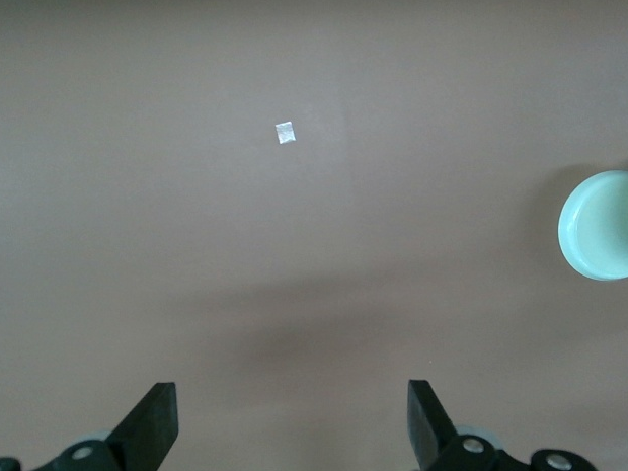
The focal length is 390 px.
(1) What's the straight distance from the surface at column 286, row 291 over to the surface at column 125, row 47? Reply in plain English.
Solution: distance from the surface at column 286, row 291 to the surface at column 125, row 47 is roughly 0.438 metres
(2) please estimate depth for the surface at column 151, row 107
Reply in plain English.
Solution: Relative to the camera, the surface at column 151, row 107 sits at a depth of 0.591 metres.
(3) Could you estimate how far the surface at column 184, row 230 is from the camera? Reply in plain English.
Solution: The camera sees the surface at column 184, row 230 at a depth of 0.613 metres.
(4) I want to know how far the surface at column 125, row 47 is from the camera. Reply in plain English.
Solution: The surface at column 125, row 47 appears at a camera distance of 0.580 metres.
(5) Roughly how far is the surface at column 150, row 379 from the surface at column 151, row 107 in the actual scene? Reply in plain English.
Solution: From the surface at column 150, row 379 to the surface at column 151, row 107 it is 0.431 metres.
